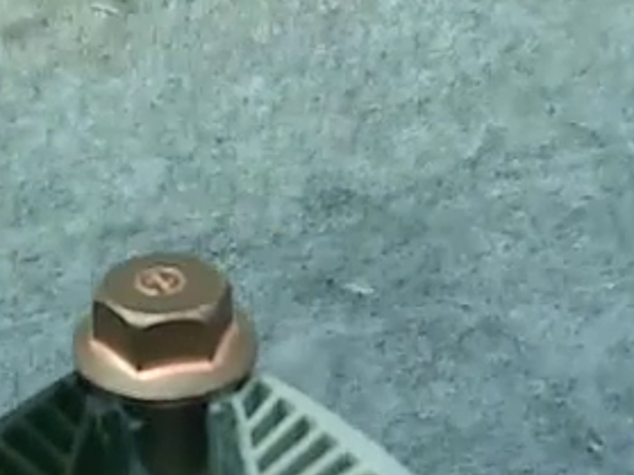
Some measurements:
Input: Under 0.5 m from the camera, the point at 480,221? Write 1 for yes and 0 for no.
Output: 1
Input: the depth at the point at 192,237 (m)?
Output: 0.287 m
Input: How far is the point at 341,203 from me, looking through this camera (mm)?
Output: 289 mm
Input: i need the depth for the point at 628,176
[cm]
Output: 29.2 cm
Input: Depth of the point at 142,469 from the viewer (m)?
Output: 0.117 m
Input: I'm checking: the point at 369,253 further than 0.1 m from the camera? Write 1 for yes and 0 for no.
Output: 1
